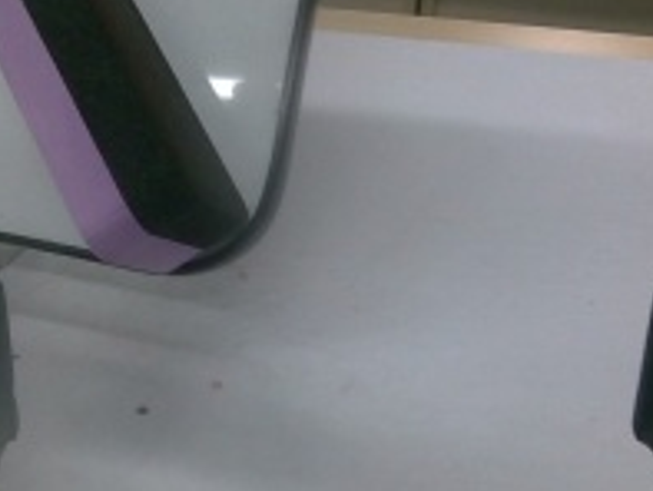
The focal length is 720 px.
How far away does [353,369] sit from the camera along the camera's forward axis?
20.9cm

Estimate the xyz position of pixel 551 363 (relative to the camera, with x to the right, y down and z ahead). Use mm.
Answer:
(65, 34, 214)

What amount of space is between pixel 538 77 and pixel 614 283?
0.540 feet

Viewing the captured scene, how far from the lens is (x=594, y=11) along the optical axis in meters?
1.40

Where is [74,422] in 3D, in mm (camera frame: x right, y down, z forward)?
(-69, 48, 189)

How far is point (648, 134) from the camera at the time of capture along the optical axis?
1.090 feet

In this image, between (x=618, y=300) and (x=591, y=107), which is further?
(x=591, y=107)

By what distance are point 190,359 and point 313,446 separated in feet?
0.15

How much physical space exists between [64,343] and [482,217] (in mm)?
157

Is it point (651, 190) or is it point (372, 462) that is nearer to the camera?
point (372, 462)

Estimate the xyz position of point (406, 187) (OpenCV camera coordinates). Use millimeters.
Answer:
(31, -23, 292)

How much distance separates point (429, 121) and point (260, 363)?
0.560ft

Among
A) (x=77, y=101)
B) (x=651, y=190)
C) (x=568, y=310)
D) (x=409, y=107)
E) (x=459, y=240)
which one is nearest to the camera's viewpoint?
(x=77, y=101)

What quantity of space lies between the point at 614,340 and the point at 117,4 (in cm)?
17.2

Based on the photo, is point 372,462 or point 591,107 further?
point 591,107

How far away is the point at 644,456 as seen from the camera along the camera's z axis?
0.19 metres

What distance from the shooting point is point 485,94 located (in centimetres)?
36.2

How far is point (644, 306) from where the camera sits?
239mm

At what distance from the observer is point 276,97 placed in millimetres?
201

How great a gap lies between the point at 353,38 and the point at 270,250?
7.96 inches

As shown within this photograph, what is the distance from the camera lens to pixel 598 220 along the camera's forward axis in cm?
27.7

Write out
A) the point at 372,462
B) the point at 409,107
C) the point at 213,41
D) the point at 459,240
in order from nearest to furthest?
the point at 372,462, the point at 213,41, the point at 459,240, the point at 409,107

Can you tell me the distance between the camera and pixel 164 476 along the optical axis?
17.7 centimetres
